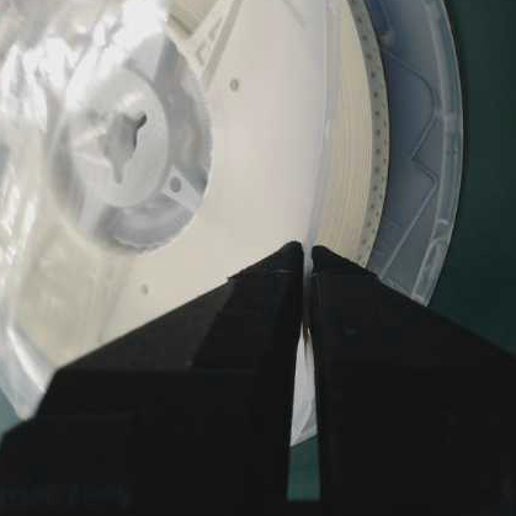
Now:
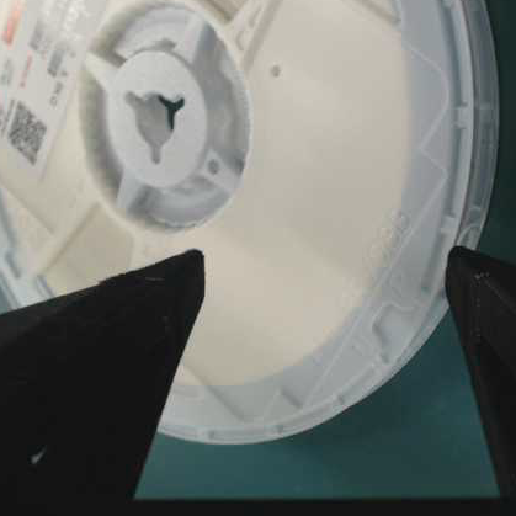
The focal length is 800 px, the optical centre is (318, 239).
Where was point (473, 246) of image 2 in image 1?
moved
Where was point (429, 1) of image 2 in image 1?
out of view
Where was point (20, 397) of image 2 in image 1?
on the gripper
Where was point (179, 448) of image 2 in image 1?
out of view
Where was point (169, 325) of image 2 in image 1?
on the gripper
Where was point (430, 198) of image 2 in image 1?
moved
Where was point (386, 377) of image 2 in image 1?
out of view
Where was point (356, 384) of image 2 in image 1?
out of view
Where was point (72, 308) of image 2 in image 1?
on the gripper
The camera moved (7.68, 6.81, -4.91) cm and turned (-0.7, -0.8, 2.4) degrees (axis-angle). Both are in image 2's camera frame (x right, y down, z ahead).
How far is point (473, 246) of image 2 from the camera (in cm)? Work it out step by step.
Match in image 1: it moved, so can't triangulate
Depth by eye ≈ 16.7 cm
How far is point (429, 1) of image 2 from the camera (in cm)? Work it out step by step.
Match in image 1: out of view, so can't triangulate
Depth by eye ≈ 16.0 cm
